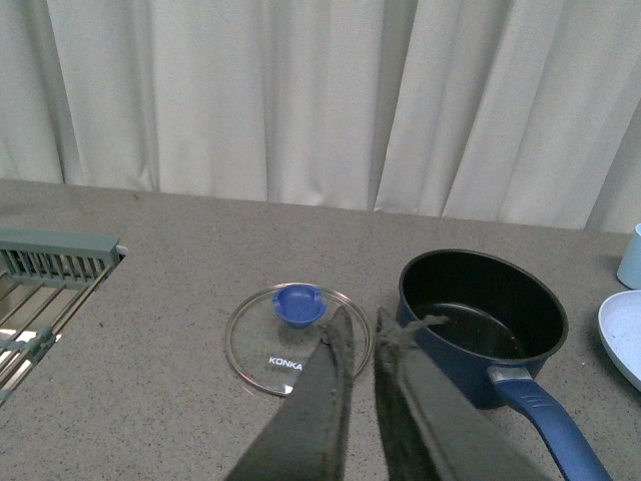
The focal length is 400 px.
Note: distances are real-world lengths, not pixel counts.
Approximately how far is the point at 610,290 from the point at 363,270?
1.205 ft

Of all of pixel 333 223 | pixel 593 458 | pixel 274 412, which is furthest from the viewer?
pixel 333 223

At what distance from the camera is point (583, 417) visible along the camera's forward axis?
0.402 m

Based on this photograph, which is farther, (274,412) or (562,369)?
(562,369)

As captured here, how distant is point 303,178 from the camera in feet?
2.348

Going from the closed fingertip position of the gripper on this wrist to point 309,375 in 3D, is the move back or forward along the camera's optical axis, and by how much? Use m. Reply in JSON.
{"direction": "back", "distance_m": 0.028}

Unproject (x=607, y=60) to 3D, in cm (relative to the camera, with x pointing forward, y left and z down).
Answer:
(57.2, -41.5, -26.9)

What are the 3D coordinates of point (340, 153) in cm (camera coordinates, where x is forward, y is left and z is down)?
(67.4, -3.4, -15.7)

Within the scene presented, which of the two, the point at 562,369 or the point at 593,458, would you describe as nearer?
the point at 593,458

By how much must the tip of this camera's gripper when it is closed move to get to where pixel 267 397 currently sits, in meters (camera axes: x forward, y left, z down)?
(0.295, 0.062, 0.131)

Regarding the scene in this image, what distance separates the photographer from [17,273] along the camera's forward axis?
618 millimetres

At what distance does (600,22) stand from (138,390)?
0.744 metres

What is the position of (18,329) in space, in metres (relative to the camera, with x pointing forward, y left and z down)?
(0.513, 0.391, 0.107)

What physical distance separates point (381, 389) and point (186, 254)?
545mm

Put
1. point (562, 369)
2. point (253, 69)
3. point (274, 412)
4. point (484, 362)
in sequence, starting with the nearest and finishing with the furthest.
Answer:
point (484, 362) < point (274, 412) < point (562, 369) < point (253, 69)

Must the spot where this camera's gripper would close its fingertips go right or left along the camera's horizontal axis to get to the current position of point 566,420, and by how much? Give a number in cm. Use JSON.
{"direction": "right", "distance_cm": 17.2}

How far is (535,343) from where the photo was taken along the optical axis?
44.0 cm

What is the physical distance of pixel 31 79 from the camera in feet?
2.130

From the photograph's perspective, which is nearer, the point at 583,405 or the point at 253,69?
the point at 583,405

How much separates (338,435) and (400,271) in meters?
0.538

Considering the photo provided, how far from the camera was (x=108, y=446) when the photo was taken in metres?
0.345

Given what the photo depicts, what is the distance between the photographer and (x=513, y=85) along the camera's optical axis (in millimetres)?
586

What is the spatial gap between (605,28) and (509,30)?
0.137 m

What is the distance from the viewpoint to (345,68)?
0.598 meters

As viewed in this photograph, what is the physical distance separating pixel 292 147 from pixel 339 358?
2.106 ft

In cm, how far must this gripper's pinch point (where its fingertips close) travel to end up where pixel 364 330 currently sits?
38.8

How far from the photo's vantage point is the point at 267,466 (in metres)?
0.056
